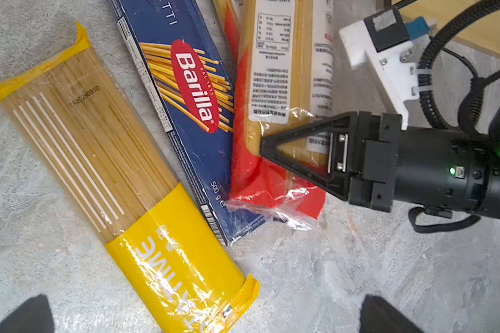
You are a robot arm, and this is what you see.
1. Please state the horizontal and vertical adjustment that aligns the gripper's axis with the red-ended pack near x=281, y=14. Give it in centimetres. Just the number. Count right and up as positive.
(+6.7, +3.1)
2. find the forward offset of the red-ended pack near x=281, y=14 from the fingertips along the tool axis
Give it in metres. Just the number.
0.248
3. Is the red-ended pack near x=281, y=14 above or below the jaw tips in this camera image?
above
